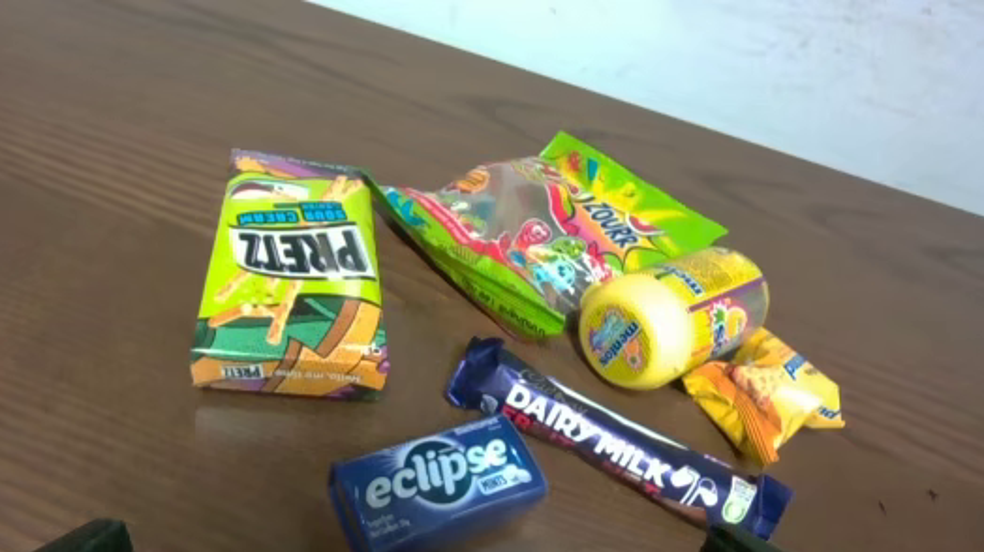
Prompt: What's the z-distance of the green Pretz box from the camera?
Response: I'd say 0.247 meters.

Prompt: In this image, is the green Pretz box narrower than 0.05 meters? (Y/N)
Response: N

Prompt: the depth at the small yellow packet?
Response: Close to 0.275 meters.

